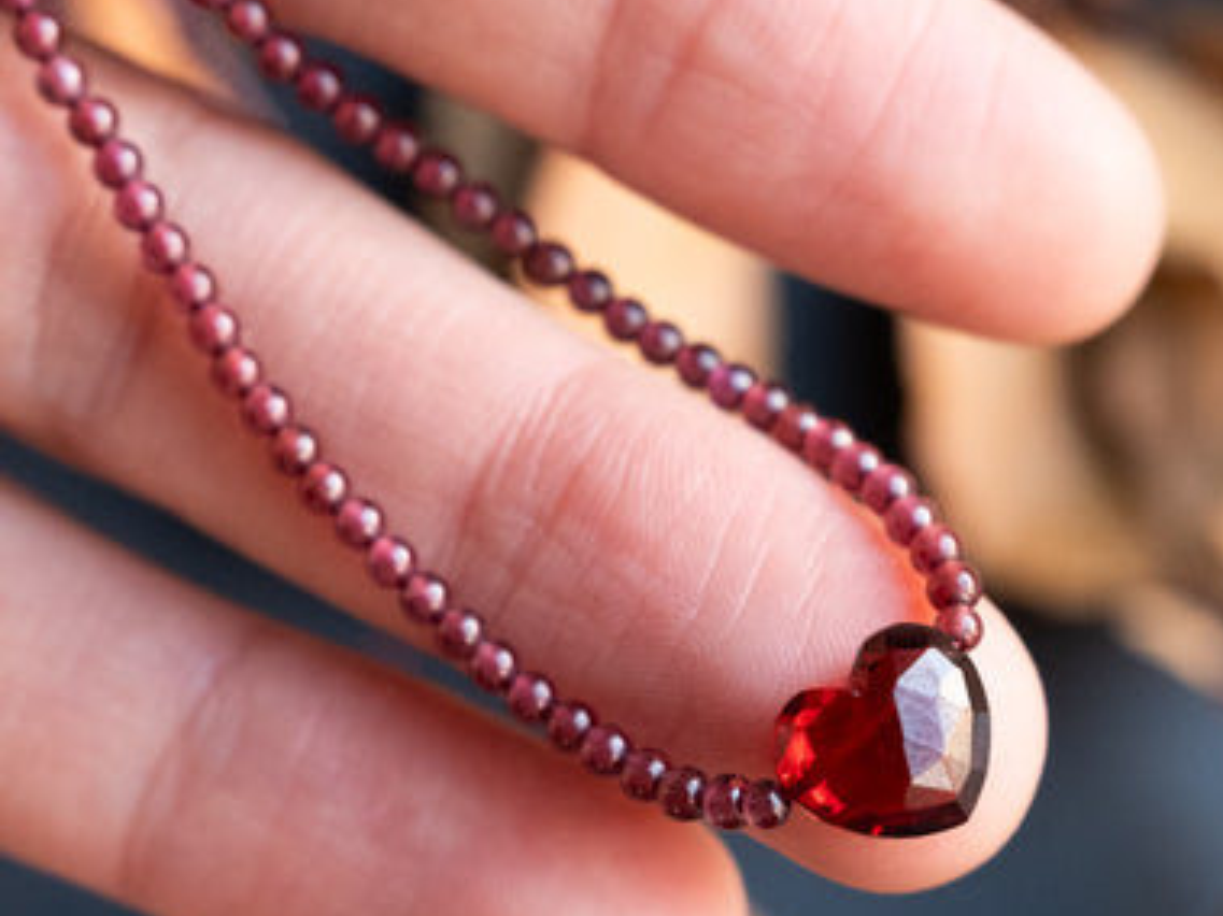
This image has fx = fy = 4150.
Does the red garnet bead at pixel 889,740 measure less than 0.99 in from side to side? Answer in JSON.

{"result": true}

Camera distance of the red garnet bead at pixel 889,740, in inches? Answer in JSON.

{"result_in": 7.8}

